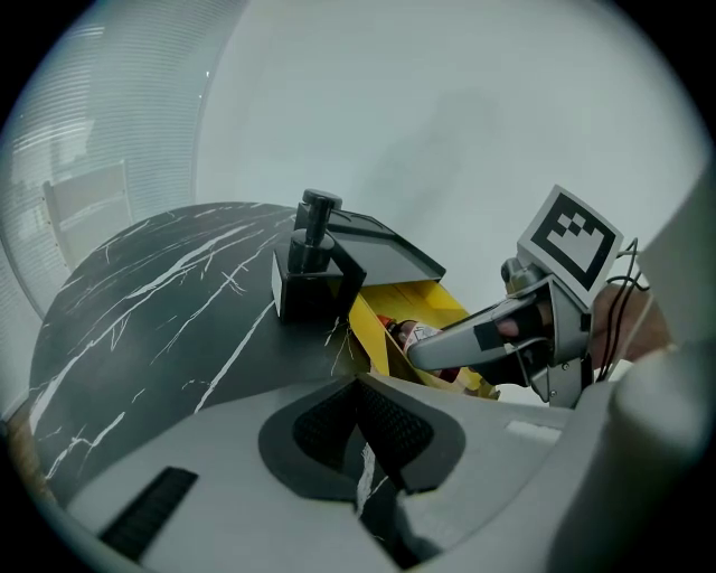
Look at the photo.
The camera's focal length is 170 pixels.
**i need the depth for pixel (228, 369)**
0.125 meters.

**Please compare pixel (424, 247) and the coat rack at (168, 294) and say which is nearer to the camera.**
The camera can't see the coat rack from here.

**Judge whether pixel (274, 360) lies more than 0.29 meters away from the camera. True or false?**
False.

